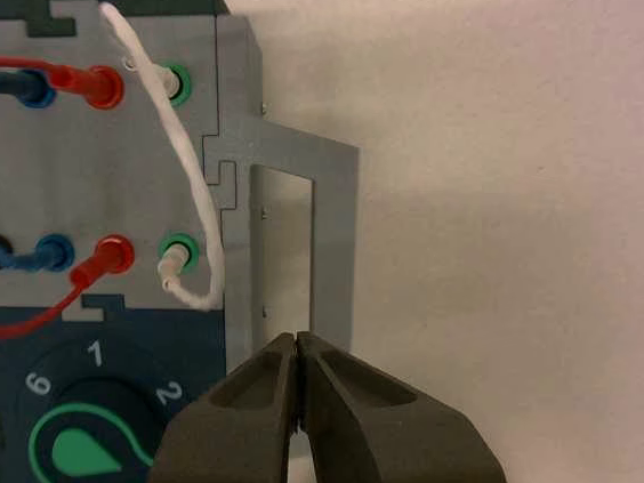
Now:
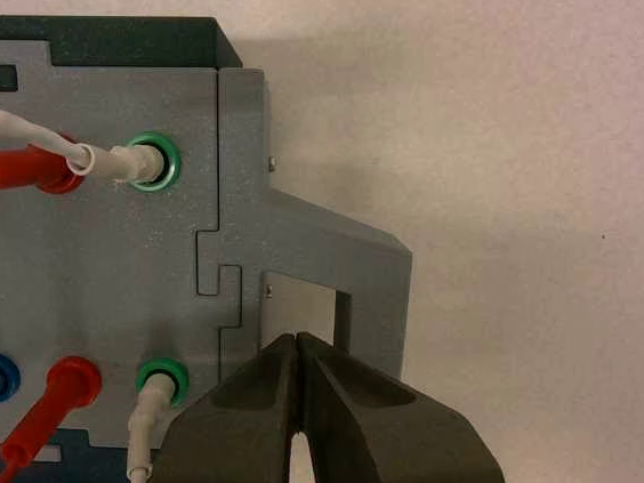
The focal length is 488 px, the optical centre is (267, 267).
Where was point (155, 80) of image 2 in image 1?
[172, 25]
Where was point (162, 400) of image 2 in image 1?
[179, 263]
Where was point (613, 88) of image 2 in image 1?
[537, 43]
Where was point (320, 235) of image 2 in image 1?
[291, 136]
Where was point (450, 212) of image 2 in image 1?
[410, 149]
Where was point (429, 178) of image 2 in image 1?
[391, 121]
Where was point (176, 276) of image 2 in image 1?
[188, 170]
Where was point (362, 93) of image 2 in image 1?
[334, 52]
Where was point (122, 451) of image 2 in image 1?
[149, 311]
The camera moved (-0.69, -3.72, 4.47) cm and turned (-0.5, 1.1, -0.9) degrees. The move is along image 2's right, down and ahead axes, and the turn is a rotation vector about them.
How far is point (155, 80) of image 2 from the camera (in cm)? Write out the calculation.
Same point in image 1: (172, 25)
Lens distortion: small
Without the rotation = (172, 25) rotated by (0.5, -1.1, 0.9) degrees = (166, 17)
Shift in y = 17 - 80 = -63 px
Pixels from centre = 17 - 267 = -250 px
Depth = (focal length * move down - pixels from centre * move ahead) / shift = (488 * (-3.72) - (-250) * 4.47) / (-63) = (-1815.36 - (-1117.5)) / (-63) = -697.86 / (-63) = 11.1 cm
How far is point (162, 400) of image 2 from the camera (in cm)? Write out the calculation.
Same point in image 1: (179, 263)
Lens distortion: small
Without the rotation = (179, 263) rotated by (0.5, -1.1, 0.9) degrees = (169, 257)
Shift in y = 257 - 400 = -143 px
Pixels from centre = 257 - 267 = -10 px
Depth = (focal length * move down - pixels from centre * move ahead) / shift = (488 * (-3.72) - (-10) * 4.47) / (-143) = (-1815.36 - (-44.7)) / (-143) = -1770.66 / (-143) = 12.4 cm
